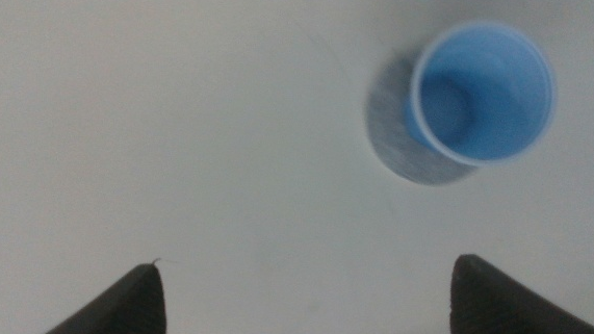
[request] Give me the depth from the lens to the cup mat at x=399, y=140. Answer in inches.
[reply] Approx. 12.3 inches.
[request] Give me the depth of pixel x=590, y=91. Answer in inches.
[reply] Approx. 12.2 inches.
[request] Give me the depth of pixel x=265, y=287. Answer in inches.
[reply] Approx. 12.3 inches.
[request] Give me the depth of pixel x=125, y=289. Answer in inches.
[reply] Approx. 3.9 inches.
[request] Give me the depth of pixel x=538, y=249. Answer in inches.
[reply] Approx. 12.2 inches.
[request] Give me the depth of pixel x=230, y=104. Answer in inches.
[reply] Approx. 12.5 inches.
